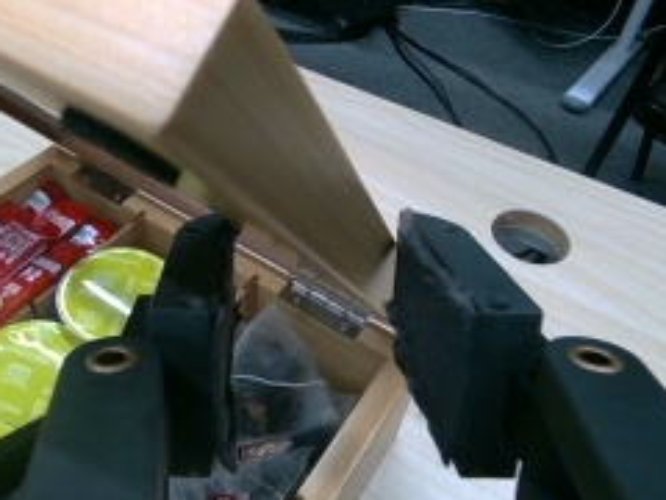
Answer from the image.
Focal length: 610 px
Tell me how far into the scene point (x=584, y=120) sits, measured from the camera. Report lengths in feet. Round it. Write numbers in words.
Answer:
five feet
depth of point (x=450, y=15)
Report lengths in feet. Round it. Write numbers in words.
Answer:
seven feet
If I'm looking through this camera, how far away is point (x=647, y=145)? Report lengths in feet. Round it. Write numbers in words.
Answer:
four feet
depth check: point (x=312, y=45) vs point (x=412, y=431), which is farther
Answer:
point (x=312, y=45)
How far is point (x=525, y=145) from where the picture was taken? Report lengths in feet. Round it. Write numbers in words.
Answer:
five feet
